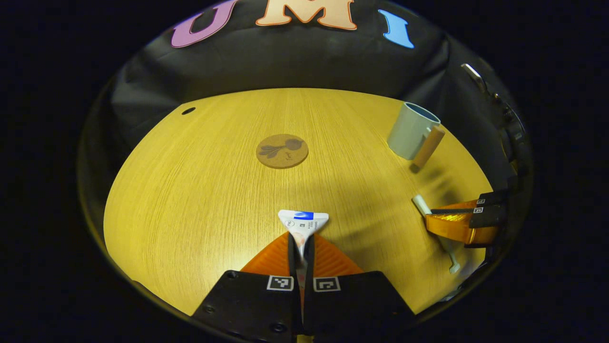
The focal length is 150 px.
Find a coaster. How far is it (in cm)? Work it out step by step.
Pixel: (281, 150)
Endpoints: (256, 154), (308, 148)
Size in pixels = √((308 - 256)² + (154 - 148)²) = 52 px
Actual size ≈ 8.6 cm
Depth = focal length × actual size / size in pixels = 150 × 8.6 / 52 = 24.8 cm
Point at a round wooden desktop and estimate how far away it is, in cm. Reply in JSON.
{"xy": [200, 200], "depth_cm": 17.6}
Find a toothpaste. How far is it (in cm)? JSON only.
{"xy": [302, 226], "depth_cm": 13.8}
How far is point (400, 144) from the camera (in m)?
0.24
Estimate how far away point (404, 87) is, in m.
0.47
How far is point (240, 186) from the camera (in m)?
0.20
